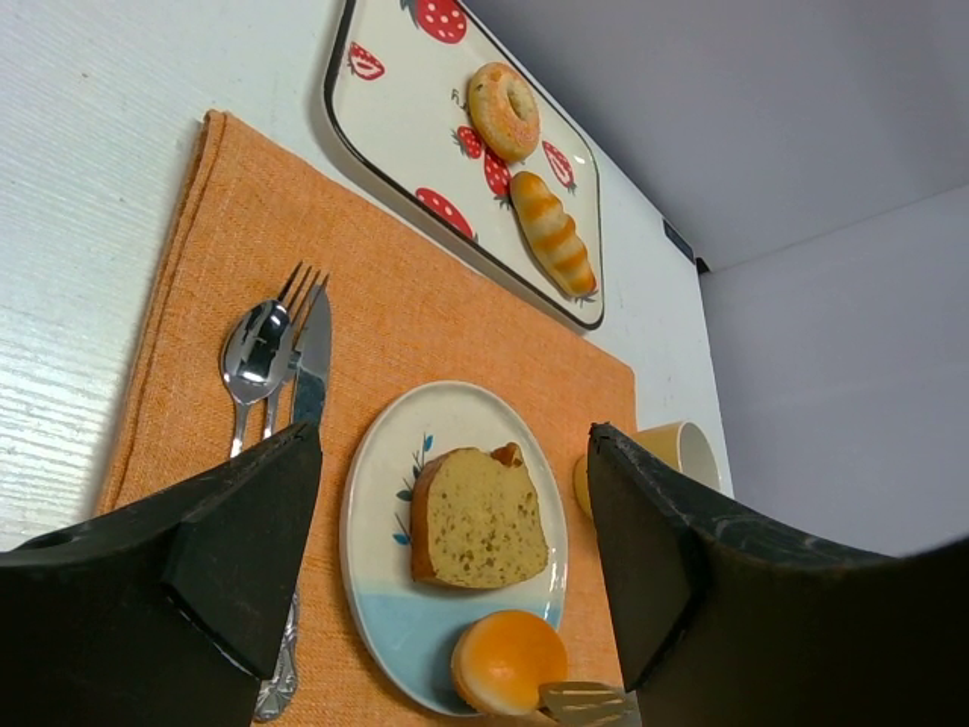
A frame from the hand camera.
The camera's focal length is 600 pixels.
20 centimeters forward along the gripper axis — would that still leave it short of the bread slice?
Nope.
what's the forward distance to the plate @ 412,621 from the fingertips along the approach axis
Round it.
About 2 centimeters.
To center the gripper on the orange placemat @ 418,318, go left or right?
Left.
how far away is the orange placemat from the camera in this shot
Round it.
About 42 centimeters.
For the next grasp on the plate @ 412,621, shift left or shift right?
Left.
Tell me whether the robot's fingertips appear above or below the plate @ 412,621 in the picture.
Above.
